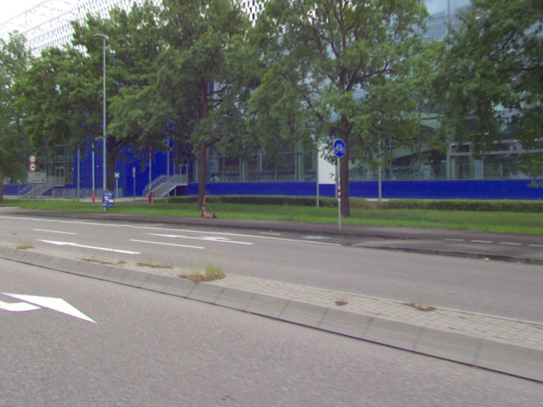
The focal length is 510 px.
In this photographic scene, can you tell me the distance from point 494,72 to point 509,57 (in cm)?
140

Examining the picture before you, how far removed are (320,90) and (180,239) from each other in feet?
28.2

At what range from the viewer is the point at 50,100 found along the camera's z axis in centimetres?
3212

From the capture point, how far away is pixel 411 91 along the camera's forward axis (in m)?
20.2

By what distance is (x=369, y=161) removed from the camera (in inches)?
1080

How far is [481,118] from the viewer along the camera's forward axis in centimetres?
1911

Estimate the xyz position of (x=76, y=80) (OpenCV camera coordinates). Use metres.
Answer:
(-11.92, -7.30, 30.96)

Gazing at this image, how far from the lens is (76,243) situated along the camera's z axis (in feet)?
46.1

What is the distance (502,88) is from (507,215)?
32.5 ft

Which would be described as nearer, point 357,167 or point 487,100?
point 487,100

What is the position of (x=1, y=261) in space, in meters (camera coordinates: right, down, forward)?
(-5.25, 1.10, 10.05)

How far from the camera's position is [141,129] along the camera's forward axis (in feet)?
97.2

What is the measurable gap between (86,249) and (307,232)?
7555 mm

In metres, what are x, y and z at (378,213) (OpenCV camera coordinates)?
(6.02, 0.51, 29.04)

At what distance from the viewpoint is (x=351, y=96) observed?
65.3 feet

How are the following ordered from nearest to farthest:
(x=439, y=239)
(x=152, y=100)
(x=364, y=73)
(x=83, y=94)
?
1. (x=439, y=239)
2. (x=364, y=73)
3. (x=152, y=100)
4. (x=83, y=94)

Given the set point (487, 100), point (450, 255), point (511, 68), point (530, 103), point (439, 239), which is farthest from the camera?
point (530, 103)

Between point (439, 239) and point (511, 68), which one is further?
point (511, 68)

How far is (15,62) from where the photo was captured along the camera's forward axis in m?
49.3

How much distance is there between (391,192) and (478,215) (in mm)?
19857

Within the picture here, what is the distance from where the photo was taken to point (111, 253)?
11.3 metres

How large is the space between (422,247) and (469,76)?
7.05 meters
